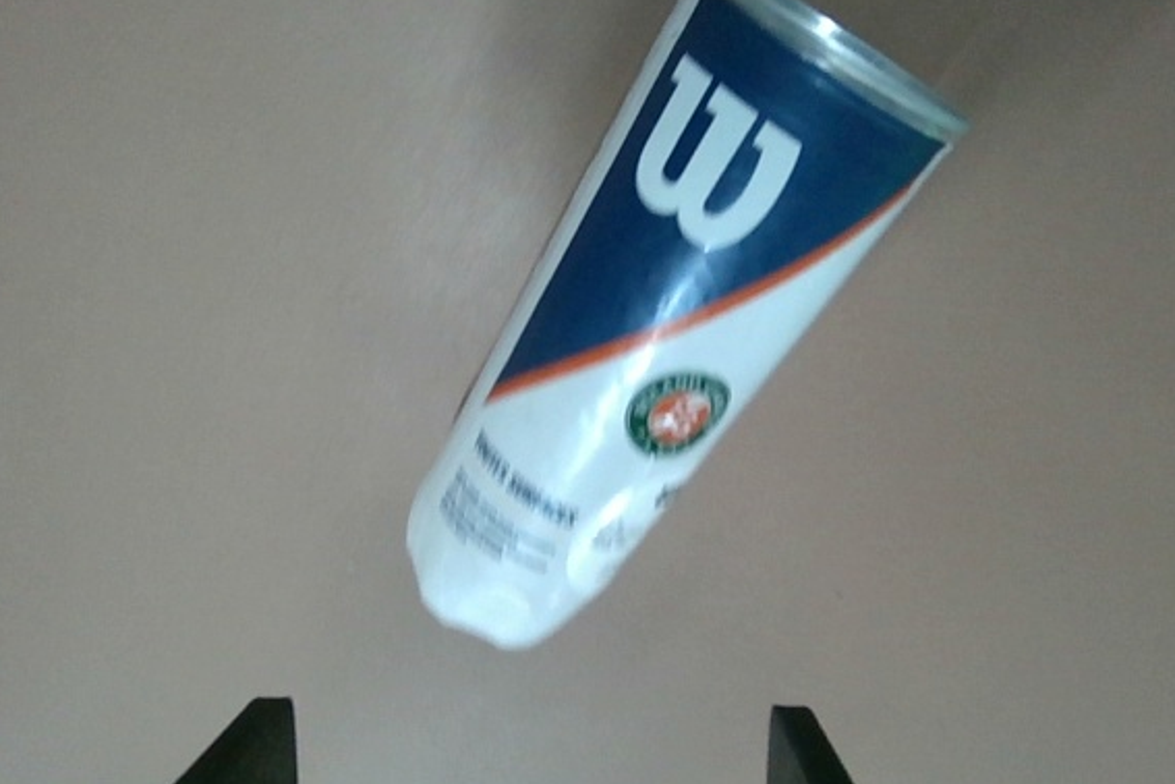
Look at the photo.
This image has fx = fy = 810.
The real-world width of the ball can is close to 7 centimetres.
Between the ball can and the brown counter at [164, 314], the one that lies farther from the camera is the brown counter.
